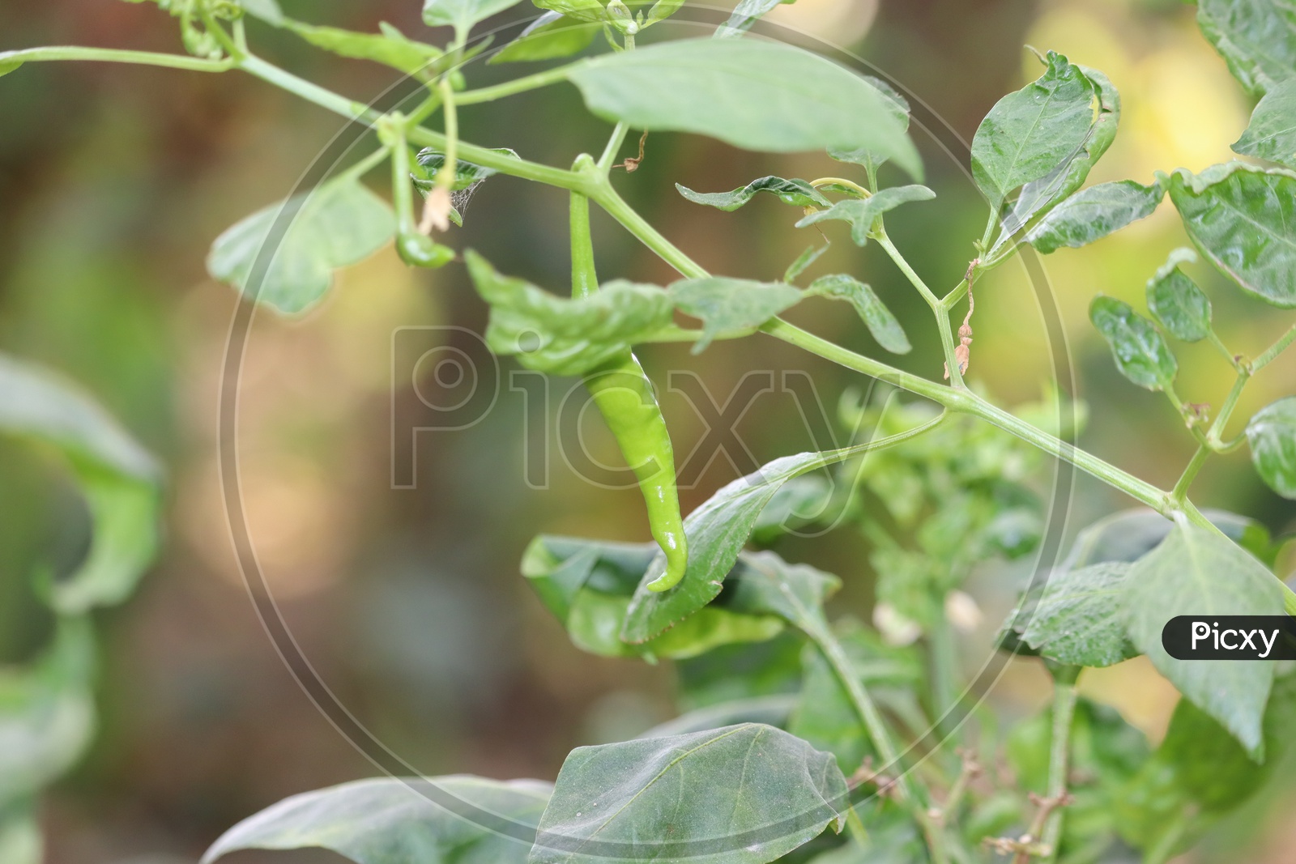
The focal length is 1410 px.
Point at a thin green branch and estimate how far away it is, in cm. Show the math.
Location: (936, 311)
Endpoints: (884, 229), (962, 386)
Apparent size = √((962 - 884)² + (386 - 229)²) = 175 px
Physical size ≈ 3.5 cm
Depth = focal length · physical size / apparent size = 1410 · 3.5 / 175 = 28.2 cm
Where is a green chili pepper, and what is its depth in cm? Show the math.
Location: (633, 419)
Endpoints: (578, 158), (679, 578)
Apparent size = √((679 - 578)² + (578 - 158)²) = 432 px
Physical size ≈ 8.7 cm
Depth = focal length · physical size / apparent size = 1410 · 8.7 / 432 = 28.4 cm
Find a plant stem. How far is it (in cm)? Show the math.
Location: (975, 408)
Endpoints: (769, 323), (1165, 501)
Apparent size = √((1165 - 769)² + (501 - 323)²) = 434 px
Physical size ≈ 8.4 cm
Depth = focal length · physical size / apparent size = 1410 · 8.4 / 434 = 27.3 cm
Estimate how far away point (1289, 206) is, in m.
0.281
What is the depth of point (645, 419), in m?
0.284
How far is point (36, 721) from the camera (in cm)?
24.7
